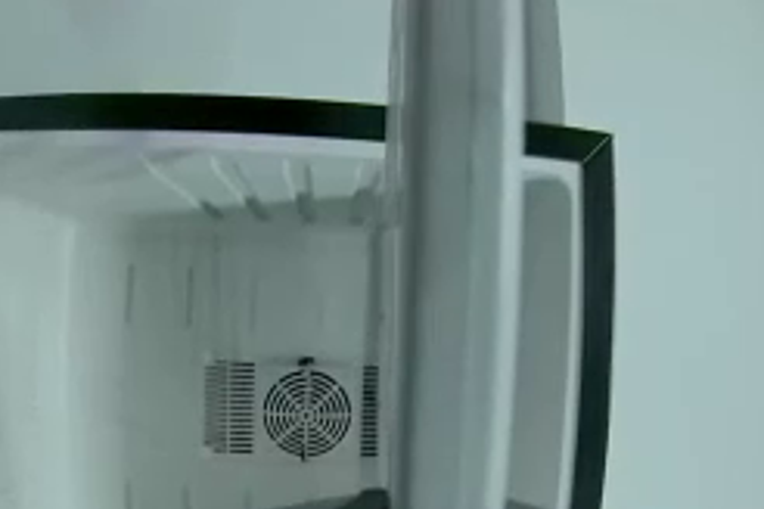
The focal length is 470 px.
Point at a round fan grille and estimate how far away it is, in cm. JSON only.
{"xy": [305, 408], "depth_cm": 42.8}
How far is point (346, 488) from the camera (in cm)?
43.4
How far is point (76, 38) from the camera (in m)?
0.49
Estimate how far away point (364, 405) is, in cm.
44.4
